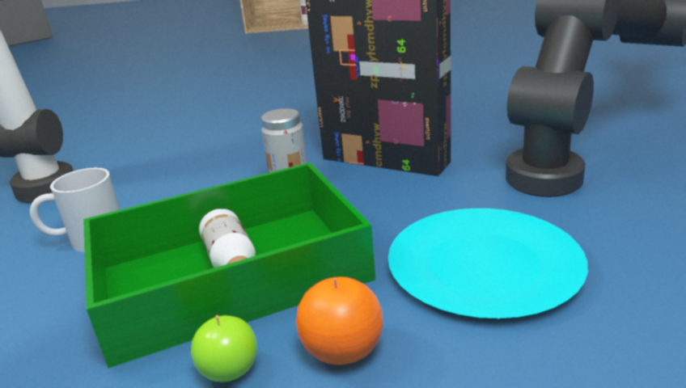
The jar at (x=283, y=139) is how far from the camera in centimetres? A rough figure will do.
approximately 83 cm
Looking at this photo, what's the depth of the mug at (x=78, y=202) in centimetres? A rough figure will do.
approximately 75 cm
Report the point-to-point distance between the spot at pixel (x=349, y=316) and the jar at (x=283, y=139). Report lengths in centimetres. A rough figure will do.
approximately 38 cm
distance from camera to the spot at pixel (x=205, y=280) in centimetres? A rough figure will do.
approximately 58 cm
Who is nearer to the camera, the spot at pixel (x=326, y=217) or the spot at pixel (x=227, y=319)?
the spot at pixel (x=227, y=319)
